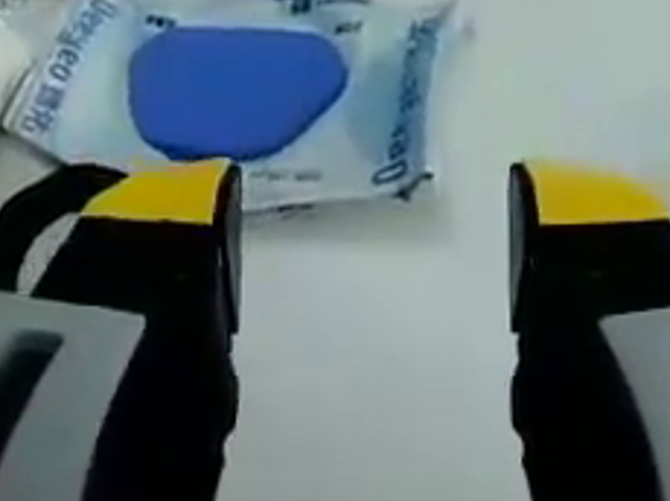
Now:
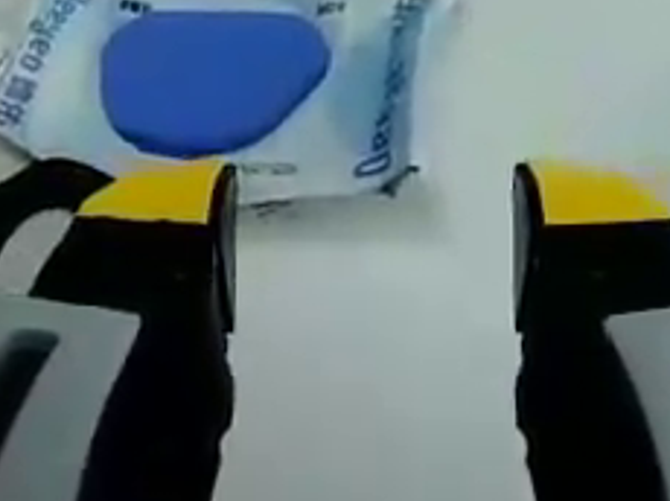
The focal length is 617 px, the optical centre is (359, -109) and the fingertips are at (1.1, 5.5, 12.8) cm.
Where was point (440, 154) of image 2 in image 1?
[450, 162]
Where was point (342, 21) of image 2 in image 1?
[359, 41]
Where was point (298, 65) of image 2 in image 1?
[317, 80]
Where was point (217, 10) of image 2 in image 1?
[238, 27]
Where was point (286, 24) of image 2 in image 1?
[306, 42]
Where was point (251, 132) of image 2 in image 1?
[273, 141]
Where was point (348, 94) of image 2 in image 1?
[365, 108]
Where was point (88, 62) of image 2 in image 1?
[116, 73]
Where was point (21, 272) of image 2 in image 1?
[33, 273]
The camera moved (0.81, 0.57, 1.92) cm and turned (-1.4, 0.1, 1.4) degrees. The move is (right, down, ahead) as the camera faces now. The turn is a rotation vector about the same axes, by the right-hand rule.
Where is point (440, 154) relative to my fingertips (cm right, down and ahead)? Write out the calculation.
In image 1: (450, 162)
Lens distortion: too large to triangulate
Depth: about 20.3 cm
Right of the camera: about 2.9 cm
Down from the camera: about 9.3 cm
From the fingertips = (right, down, depth) - fingertips = (2.9, 9.3, 20.3) - (1.1, 5.5, 12.8) = (1.8, 3.8, 7.5) cm
Between the fingers? no
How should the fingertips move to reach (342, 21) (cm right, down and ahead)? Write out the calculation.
In image 1: (359, 41)
Lens distortion: too large to triangulate
Depth: about 25.2 cm
Right of the camera = (x - centre x) * depth / focal length = (342 - 359) * 25.2 / 617 = -0.7 cm
Down from the camera = (y - centre y) * depth / focal length = (21 - (-109)) * 25.2 / 617 = 5.3 cm
From the fingertips = (right, down, depth) - fingertips = (-0.7, 5.3, 25.2) - (1.1, 5.5, 12.8) = (-1.8, -0.2, 12.4) cm
Between the fingers? no
